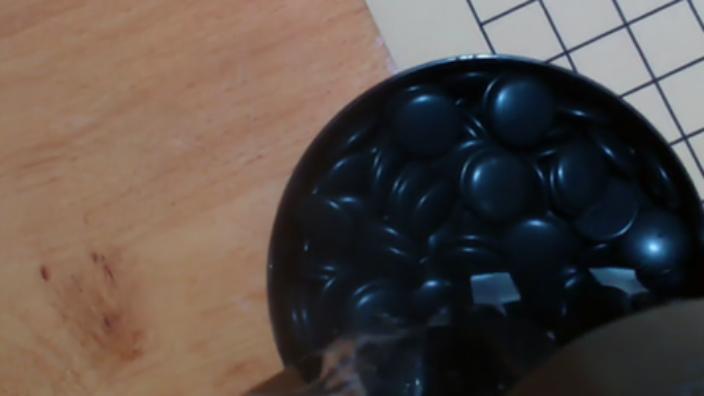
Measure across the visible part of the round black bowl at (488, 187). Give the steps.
Physical size ≈ 12.3 cm
Opposite edges: (277, 216), (693, 187)
Size in pixels = √((693 - 277)² + (216 - 187)²) = 417 px
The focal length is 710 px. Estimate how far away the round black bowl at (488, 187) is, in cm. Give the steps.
Distance from the camera = focal length · physical size / size in pixels = 710 · 12.3 / 417 = 20.9 cm
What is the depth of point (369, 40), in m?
0.263
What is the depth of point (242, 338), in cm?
25.5
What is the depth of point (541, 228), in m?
0.217
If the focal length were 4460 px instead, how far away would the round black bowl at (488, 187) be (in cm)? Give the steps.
Distance from the camera = focal length · physical size / size in pixels = 4460 · 12.3 / 417 = 131.6 cm
